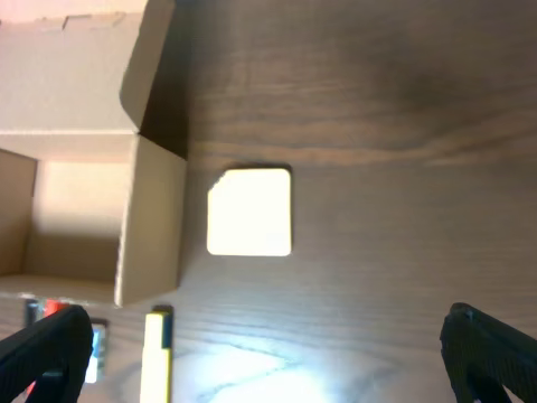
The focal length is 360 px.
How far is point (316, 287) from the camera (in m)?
0.339
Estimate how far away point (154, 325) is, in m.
0.354
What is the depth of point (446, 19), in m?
0.339
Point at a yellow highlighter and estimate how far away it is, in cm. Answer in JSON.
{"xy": [158, 348], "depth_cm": 35.8}
